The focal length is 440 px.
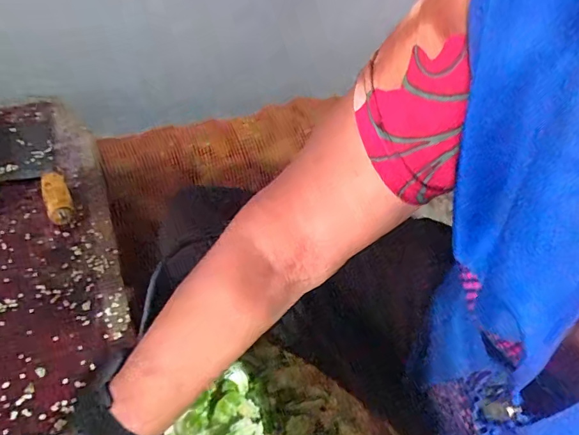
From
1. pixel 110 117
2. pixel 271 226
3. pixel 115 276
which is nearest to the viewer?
pixel 271 226

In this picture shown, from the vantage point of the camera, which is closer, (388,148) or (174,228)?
(388,148)

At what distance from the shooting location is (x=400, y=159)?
0.248 meters

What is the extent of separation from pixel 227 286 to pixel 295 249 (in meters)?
0.051

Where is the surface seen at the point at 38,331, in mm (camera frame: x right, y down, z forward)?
(-259, 118, 455)

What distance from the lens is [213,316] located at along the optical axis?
11.53 inches

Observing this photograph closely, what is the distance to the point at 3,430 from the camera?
388 millimetres

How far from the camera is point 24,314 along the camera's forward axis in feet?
1.540

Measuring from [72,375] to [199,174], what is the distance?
40.8cm

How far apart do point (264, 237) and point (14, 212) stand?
43.0 cm

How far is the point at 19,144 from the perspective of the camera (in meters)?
0.620

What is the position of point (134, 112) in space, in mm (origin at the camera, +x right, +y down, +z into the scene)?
(-317, -214, 902)

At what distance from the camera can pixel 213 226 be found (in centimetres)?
79.4

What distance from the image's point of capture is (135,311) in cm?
48.4

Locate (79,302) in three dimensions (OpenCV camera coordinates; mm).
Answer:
(-229, 93, 481)

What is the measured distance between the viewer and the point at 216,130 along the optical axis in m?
0.739

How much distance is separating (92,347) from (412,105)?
1.275 ft

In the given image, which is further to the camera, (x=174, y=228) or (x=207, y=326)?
(x=174, y=228)

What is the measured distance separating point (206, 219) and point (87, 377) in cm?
39.6

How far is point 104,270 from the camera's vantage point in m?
0.516

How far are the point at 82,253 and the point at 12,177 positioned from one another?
0.565 ft

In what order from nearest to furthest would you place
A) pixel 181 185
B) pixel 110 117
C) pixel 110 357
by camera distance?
pixel 110 357 → pixel 181 185 → pixel 110 117

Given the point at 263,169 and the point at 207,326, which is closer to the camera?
the point at 207,326
